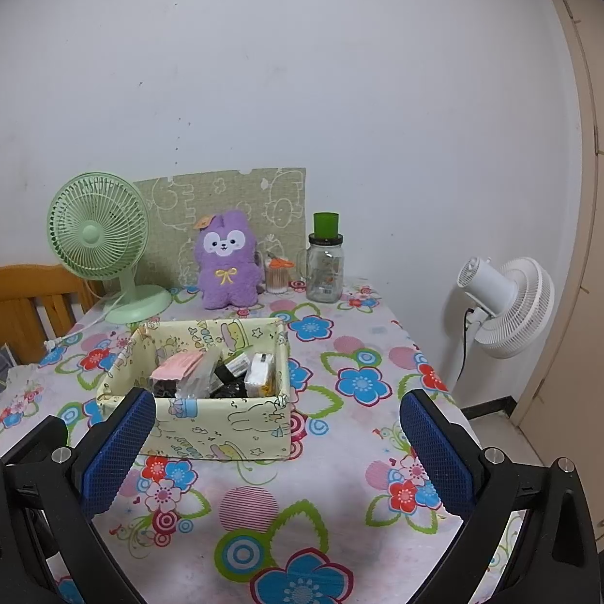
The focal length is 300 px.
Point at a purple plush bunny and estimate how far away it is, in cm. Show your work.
Location: (229, 277)
Endpoints: (198, 263), (254, 256)
Apparent span = √((254 − 198)² + (263 − 256)²) = 56 px
Physical span ≈ 12.3 cm
Distance = focal length × physical span / apparent span = 300 × 12.3 / 56 = 65.9 cm
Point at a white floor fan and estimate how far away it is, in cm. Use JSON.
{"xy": [514, 296], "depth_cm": 58.1}
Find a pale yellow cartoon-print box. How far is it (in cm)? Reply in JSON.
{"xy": [191, 428], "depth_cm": 26.3}
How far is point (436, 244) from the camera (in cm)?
73.4
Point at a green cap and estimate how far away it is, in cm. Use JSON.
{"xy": [326, 222], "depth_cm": 57.4}
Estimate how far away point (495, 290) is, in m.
0.596
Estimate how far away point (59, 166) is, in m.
0.577
